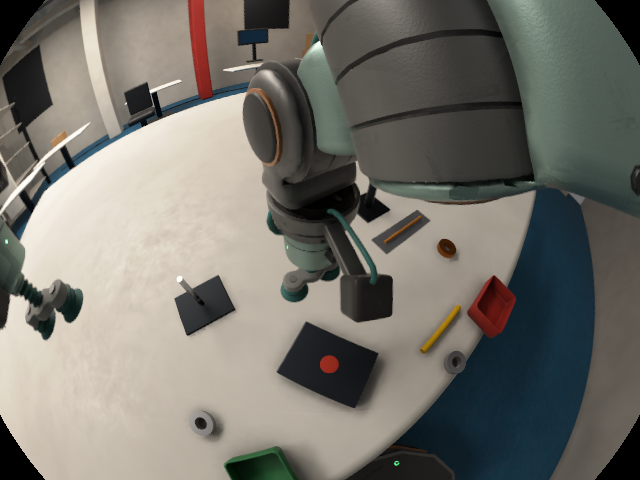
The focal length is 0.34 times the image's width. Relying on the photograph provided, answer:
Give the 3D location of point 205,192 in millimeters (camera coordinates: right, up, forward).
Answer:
(-307, 128, 526)

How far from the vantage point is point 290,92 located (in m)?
0.075

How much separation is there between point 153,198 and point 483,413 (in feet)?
5.712

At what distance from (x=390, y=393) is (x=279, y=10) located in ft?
25.963

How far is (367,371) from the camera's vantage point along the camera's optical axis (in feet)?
0.870

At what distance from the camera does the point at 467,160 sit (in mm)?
36

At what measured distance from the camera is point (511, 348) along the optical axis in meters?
0.899

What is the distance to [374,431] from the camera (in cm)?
22.1

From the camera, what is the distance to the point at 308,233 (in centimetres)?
14.4

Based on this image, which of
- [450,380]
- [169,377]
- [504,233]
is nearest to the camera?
[169,377]

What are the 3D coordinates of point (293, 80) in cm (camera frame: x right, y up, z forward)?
(-1.1, 6.5, 7.3)

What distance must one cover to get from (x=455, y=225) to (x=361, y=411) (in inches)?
18.61

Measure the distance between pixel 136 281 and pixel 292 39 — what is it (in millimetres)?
7813

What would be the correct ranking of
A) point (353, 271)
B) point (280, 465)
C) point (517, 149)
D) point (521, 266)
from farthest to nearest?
point (521, 266), point (280, 465), point (353, 271), point (517, 149)

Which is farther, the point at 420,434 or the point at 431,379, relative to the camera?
the point at 420,434

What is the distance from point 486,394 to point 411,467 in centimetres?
68.1

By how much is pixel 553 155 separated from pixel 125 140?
161.6 centimetres

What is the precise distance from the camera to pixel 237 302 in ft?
1.128

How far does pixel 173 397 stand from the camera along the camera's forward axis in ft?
0.737

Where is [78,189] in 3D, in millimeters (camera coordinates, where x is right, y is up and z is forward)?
(-1163, 243, 572)

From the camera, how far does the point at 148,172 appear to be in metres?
0.606

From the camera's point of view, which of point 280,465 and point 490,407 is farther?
point 490,407

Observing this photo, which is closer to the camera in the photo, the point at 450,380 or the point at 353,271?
the point at 353,271
